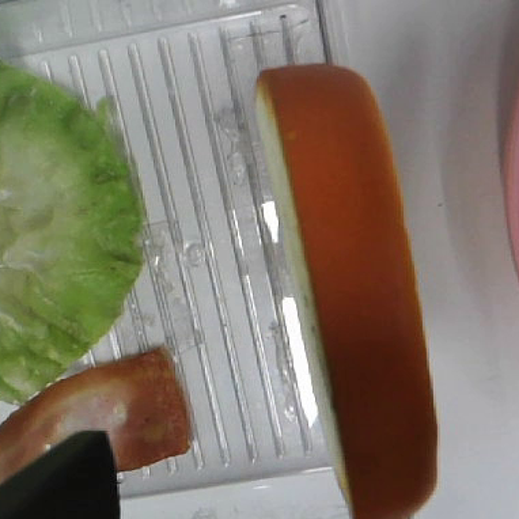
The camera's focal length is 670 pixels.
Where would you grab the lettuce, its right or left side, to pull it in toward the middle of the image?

right

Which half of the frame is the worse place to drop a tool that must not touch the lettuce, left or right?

left

